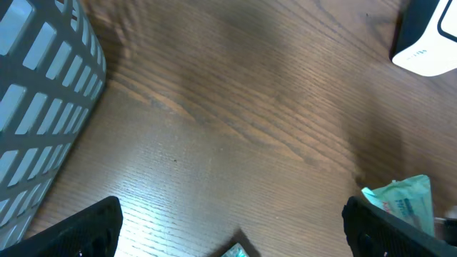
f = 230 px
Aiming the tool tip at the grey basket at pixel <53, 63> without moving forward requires 0.10 m left and 0.05 m up.
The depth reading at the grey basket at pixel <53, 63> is 0.13 m.
